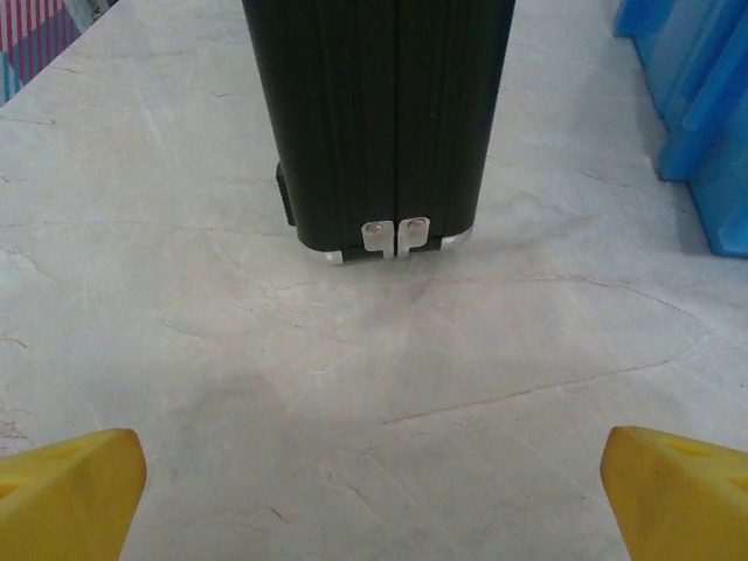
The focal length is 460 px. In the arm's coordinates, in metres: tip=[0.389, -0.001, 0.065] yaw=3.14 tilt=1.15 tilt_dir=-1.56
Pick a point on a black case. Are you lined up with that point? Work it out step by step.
Black case: pixel (380, 117)
Going straight down, the gripper lands at: (374, 513)
Offset right in the image ≈ 0.004 m
Offset up in the image ≈ 0.078 m
Image right, in the arm's axes = (cos(yaw), sin(yaw)) = (cos(3.14), sin(3.14)) = (-1.000, 0.002)
Image up, in the arm's axes = (-sin(yaw), cos(yaw)) = (-0.002, -1.000)
Move = offset right × image right + offset up × image up = 0.004 × (-1.000, 0.002) + 0.078 × (-0.002, -1.000) = (-0.004, -0.078) m
Goal = tip + move = (0.389, -0.001) + (-0.004, -0.078) = (0.385, -0.079) m
Length of the move = √((-0.004)² + (-0.078)²) = 0.078 m
Lined up (within 0.02 m)? 0.078 ≥ 0.02, so no
